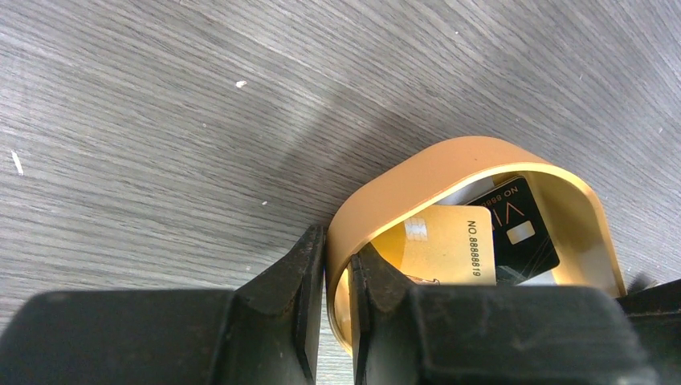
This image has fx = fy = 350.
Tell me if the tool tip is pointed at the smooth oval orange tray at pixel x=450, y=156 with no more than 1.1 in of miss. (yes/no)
no

